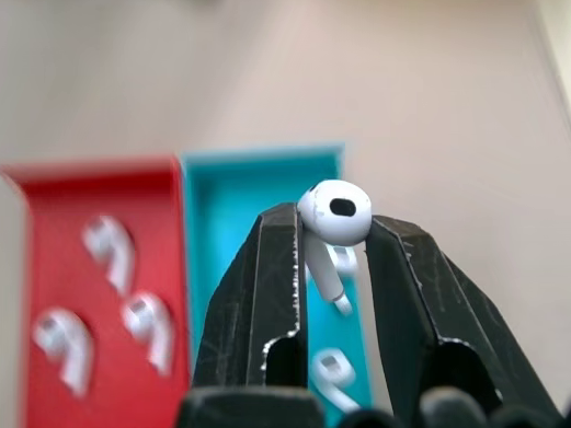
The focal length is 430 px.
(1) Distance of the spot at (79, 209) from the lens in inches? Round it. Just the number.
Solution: 8
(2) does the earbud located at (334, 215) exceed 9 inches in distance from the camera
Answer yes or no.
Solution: no
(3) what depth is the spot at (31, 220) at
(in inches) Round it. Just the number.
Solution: 8
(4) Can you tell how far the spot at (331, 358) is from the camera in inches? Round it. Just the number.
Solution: 7
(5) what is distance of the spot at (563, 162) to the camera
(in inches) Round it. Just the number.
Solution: 9
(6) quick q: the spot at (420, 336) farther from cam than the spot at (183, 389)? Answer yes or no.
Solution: no
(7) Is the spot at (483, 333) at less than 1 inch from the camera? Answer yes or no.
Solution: no
